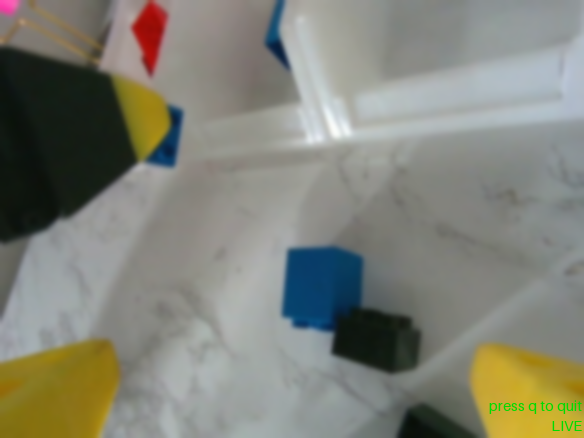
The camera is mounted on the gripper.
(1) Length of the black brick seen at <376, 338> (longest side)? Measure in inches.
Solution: 1.6
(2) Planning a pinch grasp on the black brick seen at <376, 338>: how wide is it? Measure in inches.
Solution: 1.0
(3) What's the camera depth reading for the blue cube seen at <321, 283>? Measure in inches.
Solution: 7.2
